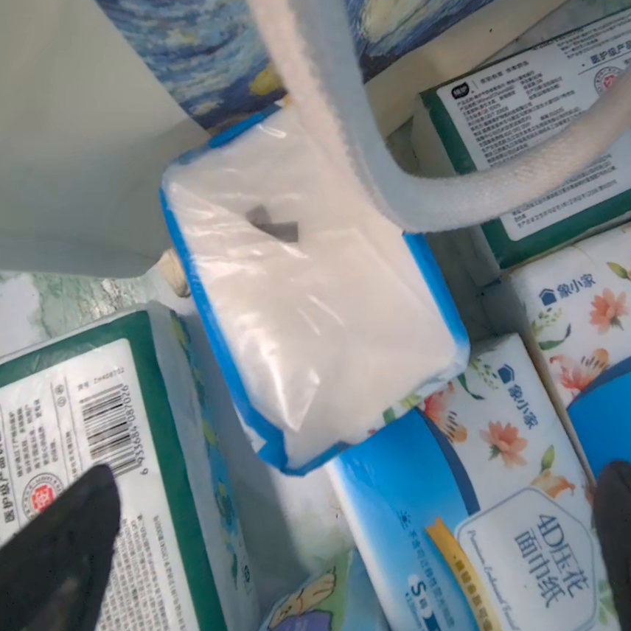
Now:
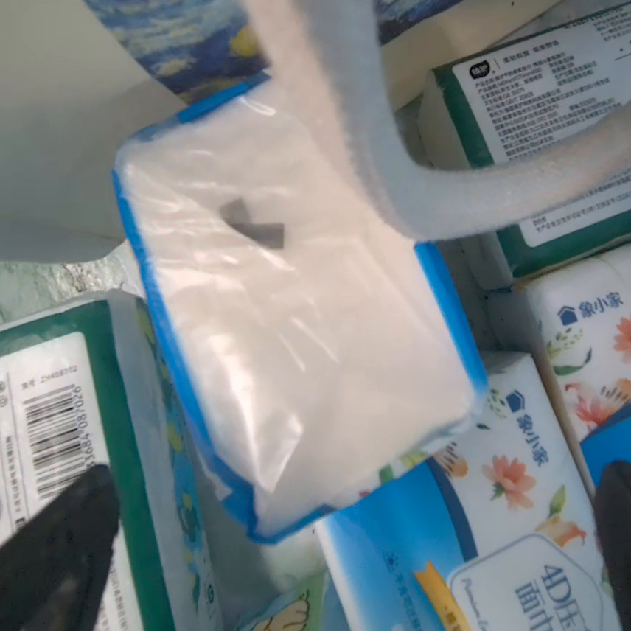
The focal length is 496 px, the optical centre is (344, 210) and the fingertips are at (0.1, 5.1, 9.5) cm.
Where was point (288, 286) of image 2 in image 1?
[303, 271]
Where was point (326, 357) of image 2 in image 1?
[336, 324]
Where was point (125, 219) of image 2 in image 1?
[171, 226]
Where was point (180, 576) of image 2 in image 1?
[220, 553]
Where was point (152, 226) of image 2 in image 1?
[193, 230]
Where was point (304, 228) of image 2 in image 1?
[313, 224]
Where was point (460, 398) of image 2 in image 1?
[445, 350]
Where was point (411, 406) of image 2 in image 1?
[407, 360]
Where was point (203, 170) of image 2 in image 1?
[231, 184]
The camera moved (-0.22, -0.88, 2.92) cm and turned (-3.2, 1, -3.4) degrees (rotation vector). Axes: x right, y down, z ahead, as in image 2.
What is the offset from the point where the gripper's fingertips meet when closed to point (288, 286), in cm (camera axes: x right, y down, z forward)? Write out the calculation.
Same point in image 1: (303, 271)
Lens distortion: small
Corrected for the turn = (303, 271) rotated by (3.2, -1, 3.4) degrees = (292, 240)
Shift in y = 240 - 286 = -46 px
Pixels from centre = 240 - 210 = 30 px
Depth = (focal length * move down - pixels from centre * move ahead) / shift = (496 * (-0.88) - 30 * 2.92) / (-46) = (-436.48 - 87.6) / (-46) = -524.08 / (-46) = 11.4 cm
Right of the camera = (x - centre x) * depth / focal length = (288 - 344) * 11.4 / 496 = -1.3 cm
Down from the camera = (y - centre y) * depth / focal length = (286 - 210) * 11.4 / 496 = 1.7 cm
From the fingertips = (right, down, depth) - fingertips = (-1.3, 1.7, 11.4) - (0.1, 5.1, 9.5) = (-1.4, -3.4, 1.9) cm
Would the fingertips close on that exact spot? no
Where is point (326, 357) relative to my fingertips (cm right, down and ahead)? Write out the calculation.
Same point in image 1: (336, 324)
Lens distortion: small
Corrected for the turn = (336, 324) rotated by (3.2, -1, 3.4) degrees = (322, 294)
Shift in y = 294 - 357 = -63 px
Pixels from centre = 294 - 210 = 84 px
Depth = (focal length * move down - pixels from centre * move ahead) / shift = (496 * (-0.88) - 84 * 2.92) / (-63) = (-436.48 - 245.28) / (-63) = -681.76 / (-63) = 10.8 cm
Right of the camera ~ -0.4 cm
Down from the camera ~ 3.0 cm
From the fingertips = (right, down, depth) - fingertips = (-0.4, 3.0, 10.8) - (0.1, 5.1, 9.5) = (-0.5, -2.1, 1.3) cm
Would the fingertips close on that exact spot? no
